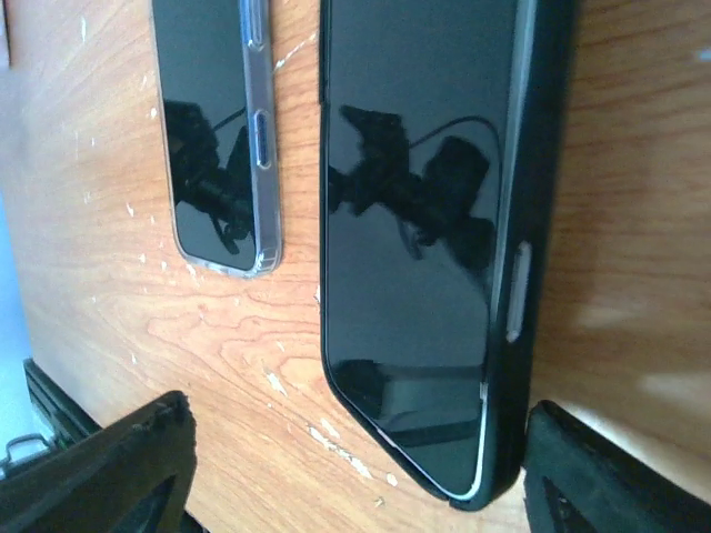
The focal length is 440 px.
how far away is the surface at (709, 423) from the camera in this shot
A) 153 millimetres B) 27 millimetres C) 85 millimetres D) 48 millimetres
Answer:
C)
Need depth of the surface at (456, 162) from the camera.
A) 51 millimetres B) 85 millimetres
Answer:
B)
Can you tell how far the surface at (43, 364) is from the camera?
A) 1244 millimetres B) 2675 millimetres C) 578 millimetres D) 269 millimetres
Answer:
C)
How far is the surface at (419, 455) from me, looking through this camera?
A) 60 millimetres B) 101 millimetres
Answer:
B)
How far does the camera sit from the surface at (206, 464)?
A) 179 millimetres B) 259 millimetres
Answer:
B)
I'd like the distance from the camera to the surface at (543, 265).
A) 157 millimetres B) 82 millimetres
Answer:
B)
